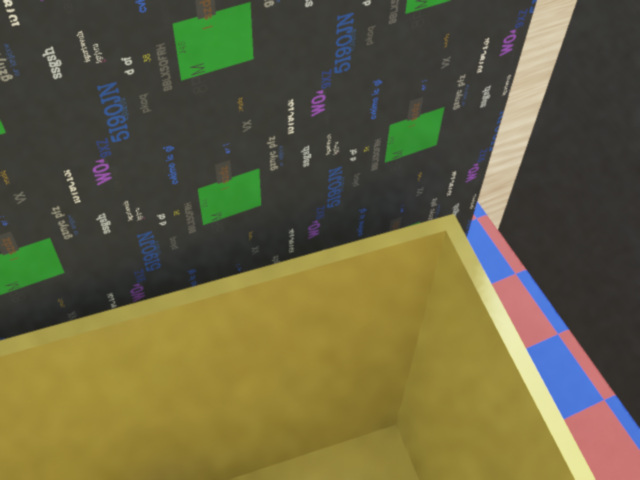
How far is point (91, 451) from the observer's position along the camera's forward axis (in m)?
0.33

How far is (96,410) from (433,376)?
0.421 feet

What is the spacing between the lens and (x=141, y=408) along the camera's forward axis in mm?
312

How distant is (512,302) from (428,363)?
0.14 meters

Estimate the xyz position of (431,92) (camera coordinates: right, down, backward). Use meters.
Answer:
(0.035, -0.046, -0.269)

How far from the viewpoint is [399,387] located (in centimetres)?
38.2

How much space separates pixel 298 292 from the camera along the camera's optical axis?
282mm

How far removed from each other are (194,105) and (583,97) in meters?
0.64

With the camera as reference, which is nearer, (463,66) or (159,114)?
(159,114)

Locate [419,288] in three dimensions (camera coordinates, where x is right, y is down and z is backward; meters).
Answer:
(0.036, 0.017, -0.310)

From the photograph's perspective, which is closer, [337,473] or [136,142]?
[136,142]

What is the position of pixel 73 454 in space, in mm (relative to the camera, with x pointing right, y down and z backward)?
(-93, 81, -324)

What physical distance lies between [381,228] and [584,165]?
0.56 metres

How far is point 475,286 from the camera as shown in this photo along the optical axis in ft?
0.89

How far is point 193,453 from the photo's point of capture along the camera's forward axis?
363 mm

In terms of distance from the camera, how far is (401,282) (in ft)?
0.99

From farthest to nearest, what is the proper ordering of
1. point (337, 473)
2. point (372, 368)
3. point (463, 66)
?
point (337, 473), point (372, 368), point (463, 66)

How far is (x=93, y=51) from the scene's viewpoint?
0.659ft

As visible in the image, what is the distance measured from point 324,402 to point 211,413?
2.11 inches

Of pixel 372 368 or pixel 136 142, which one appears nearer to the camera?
pixel 136 142

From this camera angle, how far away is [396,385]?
1.244ft

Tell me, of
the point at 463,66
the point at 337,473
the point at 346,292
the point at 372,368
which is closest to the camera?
the point at 463,66

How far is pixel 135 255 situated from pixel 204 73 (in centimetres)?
7.4
